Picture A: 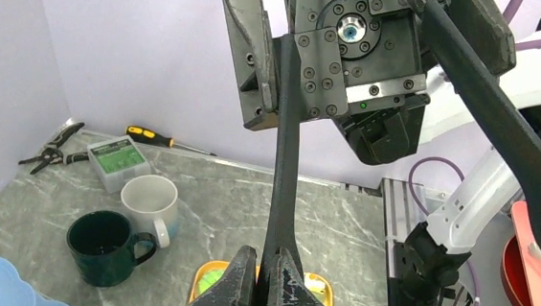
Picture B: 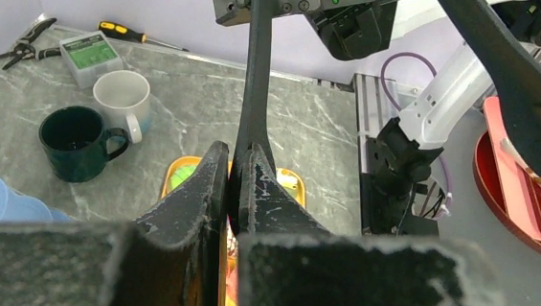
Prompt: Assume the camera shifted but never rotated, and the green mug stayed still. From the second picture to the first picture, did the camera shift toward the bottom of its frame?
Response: no

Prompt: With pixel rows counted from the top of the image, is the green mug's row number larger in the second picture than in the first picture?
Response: no

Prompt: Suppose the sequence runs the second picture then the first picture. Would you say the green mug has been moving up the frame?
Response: no

